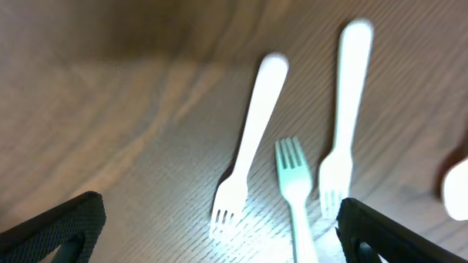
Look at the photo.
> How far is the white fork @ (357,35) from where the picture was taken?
0.201 meters.
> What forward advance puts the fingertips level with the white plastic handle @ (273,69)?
0.126 meters.
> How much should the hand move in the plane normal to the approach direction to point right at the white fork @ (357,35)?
0.111 meters right / 0.052 meters up.
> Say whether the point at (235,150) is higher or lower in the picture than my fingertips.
Higher.
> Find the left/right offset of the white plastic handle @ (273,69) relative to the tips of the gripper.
0.042 meters right.
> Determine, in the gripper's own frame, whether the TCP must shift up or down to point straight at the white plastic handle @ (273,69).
Up.
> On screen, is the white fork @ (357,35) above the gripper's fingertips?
Yes.
